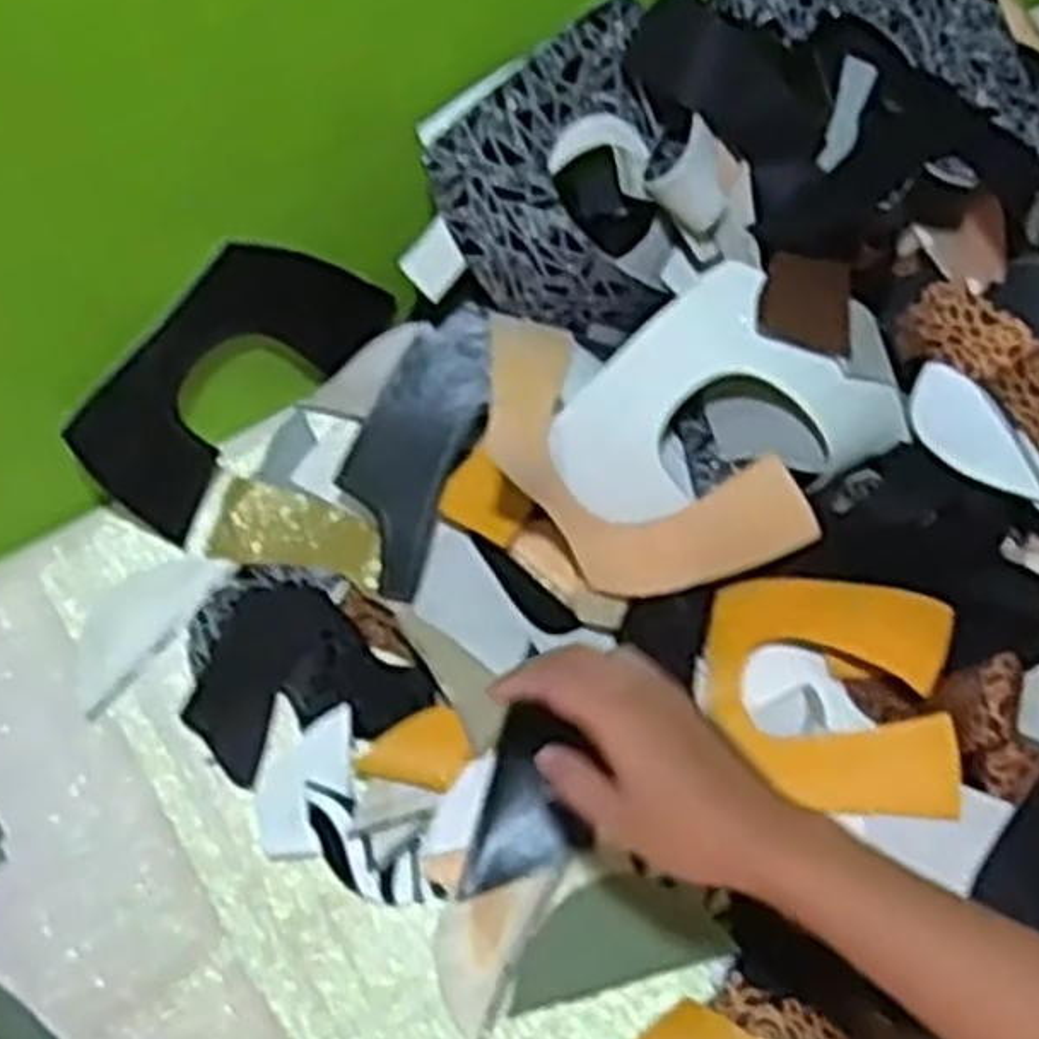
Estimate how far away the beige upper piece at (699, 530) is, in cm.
72.2
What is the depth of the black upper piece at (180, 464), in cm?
75.0
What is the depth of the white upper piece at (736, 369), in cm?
69.8
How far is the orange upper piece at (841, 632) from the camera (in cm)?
67.9
